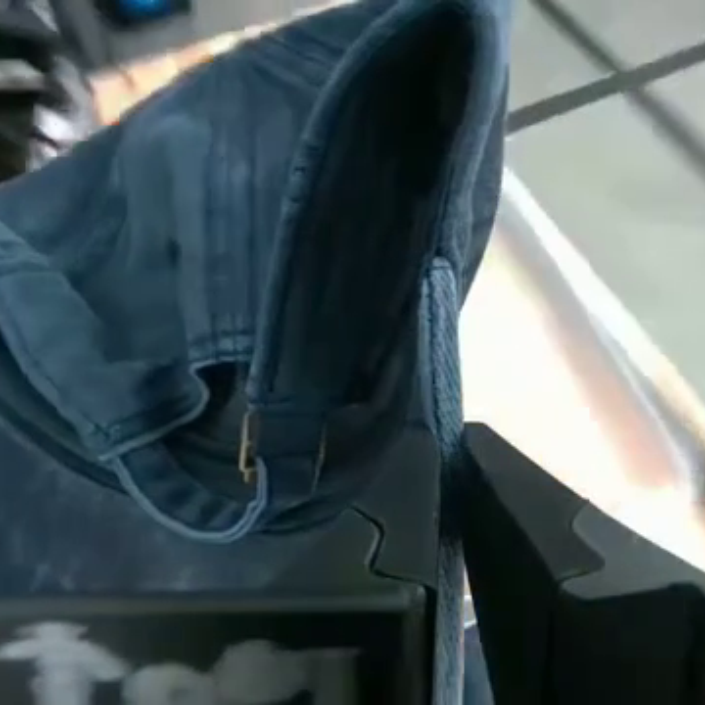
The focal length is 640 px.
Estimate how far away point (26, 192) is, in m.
0.173
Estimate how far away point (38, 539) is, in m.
0.170
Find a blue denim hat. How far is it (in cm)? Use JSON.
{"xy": [151, 300], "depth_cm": 16.6}
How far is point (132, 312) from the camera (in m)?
0.168
